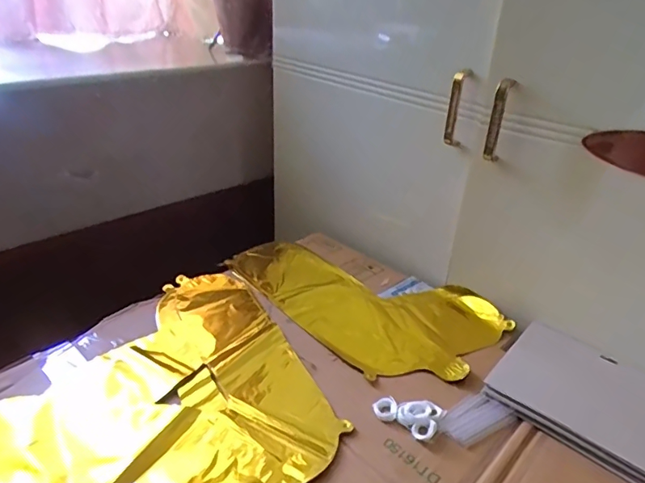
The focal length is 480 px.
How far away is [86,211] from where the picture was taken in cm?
103.0

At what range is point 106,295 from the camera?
109.2cm

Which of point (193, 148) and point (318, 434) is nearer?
point (318, 434)

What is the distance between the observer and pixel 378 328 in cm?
66.3

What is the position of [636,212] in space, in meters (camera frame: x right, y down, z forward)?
(0.396, -0.036, 0.606)

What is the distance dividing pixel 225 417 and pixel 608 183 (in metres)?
0.544

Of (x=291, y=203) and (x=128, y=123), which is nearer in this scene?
(x=128, y=123)

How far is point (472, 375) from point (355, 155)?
0.729 meters

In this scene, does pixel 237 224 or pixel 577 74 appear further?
pixel 237 224

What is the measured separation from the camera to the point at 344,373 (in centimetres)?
58.9

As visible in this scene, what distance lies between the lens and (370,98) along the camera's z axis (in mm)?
1146

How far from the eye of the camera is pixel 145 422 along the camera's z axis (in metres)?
0.503

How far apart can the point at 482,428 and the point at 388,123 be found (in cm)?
83.1

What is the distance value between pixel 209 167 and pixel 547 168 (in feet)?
2.646

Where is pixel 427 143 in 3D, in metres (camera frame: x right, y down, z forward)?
(0.259, -0.243, 1.190)

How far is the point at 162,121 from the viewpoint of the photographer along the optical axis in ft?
3.172

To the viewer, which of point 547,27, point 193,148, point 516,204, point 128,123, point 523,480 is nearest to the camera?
point 523,480

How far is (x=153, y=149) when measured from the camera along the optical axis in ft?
3.282

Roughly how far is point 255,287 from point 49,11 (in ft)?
4.371

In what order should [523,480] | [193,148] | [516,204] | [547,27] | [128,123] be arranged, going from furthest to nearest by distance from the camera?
[193,148] > [128,123] > [516,204] > [547,27] > [523,480]

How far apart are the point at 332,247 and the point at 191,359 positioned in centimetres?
37.9

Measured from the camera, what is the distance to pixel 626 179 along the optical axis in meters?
0.600

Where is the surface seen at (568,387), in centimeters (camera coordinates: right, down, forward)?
(32.1, 19.0, 62.7)
